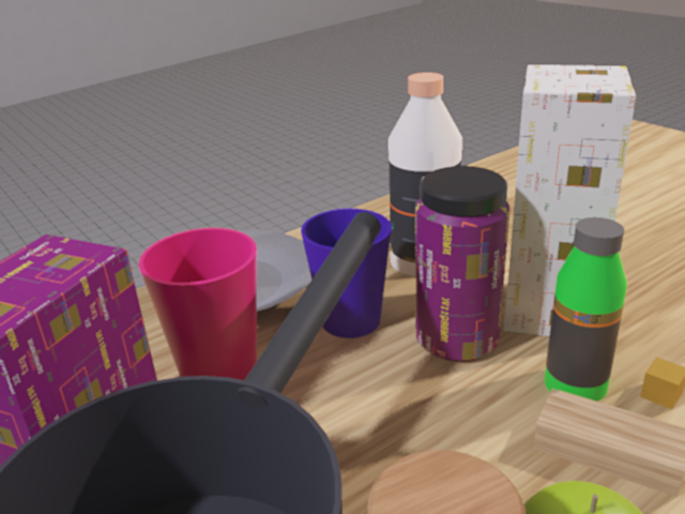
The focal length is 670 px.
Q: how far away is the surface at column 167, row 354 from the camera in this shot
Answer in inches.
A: approximately 21.9 inches
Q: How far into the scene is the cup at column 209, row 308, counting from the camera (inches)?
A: approximately 17.8 inches
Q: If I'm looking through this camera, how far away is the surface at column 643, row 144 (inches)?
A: approximately 36.1 inches
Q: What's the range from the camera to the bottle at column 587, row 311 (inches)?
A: approximately 17.4 inches
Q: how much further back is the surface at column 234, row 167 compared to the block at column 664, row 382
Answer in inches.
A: approximately 82.6 inches
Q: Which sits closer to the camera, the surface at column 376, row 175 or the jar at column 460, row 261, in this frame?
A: the jar at column 460, row 261
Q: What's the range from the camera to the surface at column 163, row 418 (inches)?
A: approximately 15.2 inches
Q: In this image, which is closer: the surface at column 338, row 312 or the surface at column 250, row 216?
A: the surface at column 338, row 312
